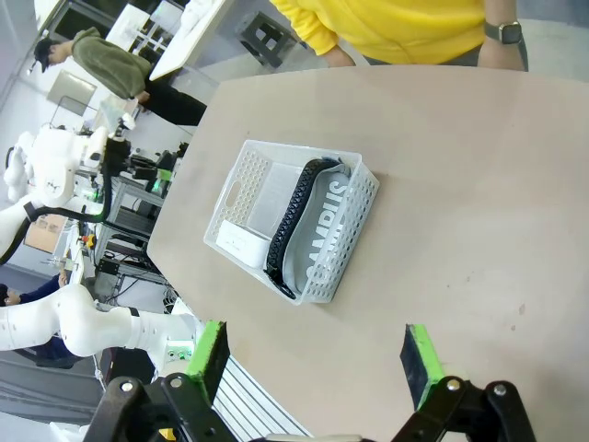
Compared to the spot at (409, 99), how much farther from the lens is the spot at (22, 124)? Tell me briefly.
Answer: Around 138.2 inches deeper.
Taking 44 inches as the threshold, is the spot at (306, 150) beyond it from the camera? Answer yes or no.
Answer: No
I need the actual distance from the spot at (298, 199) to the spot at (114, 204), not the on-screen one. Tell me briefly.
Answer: That's roughly 76.2 inches.
